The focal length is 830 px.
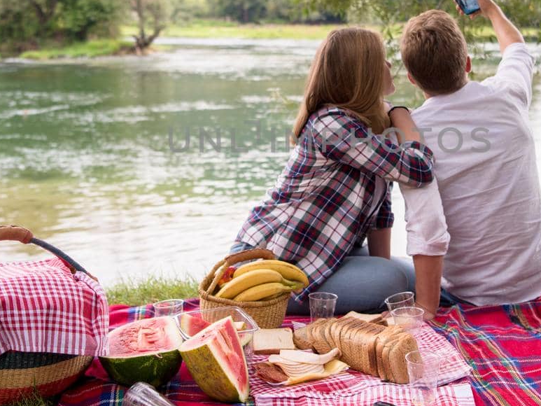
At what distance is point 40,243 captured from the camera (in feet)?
11.0

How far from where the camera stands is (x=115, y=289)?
17.8ft

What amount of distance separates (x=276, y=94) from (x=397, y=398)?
5.37 m

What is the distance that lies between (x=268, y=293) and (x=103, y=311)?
2.21 feet

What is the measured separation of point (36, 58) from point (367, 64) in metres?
35.9

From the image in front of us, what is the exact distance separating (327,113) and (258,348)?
1005mm

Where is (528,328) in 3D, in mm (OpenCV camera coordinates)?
(1152, 561, 3680)

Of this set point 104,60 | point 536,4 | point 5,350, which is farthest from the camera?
point 104,60

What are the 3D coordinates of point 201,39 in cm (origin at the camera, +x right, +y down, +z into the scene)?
(-420, -993, 4995)

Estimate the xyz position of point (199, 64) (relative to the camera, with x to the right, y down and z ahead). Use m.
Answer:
(-2.80, -5.53, 32.77)

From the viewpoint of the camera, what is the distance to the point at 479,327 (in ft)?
12.0

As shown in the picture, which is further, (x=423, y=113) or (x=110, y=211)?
(x=110, y=211)

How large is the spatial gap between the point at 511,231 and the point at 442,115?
24.5 inches

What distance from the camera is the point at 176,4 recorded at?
4436cm

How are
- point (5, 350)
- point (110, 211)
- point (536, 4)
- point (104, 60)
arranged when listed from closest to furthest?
point (5, 350) < point (536, 4) < point (110, 211) < point (104, 60)

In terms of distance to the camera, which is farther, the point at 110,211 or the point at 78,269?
the point at 110,211

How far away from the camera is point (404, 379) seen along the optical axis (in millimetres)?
3108

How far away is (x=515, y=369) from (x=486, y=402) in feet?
1.06

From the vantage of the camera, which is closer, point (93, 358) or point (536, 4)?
point (93, 358)

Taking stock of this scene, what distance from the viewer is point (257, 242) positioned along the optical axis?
12.2 ft

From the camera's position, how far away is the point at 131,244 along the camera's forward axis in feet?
29.8

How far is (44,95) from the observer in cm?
2340

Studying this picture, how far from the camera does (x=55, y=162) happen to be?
14.0 meters
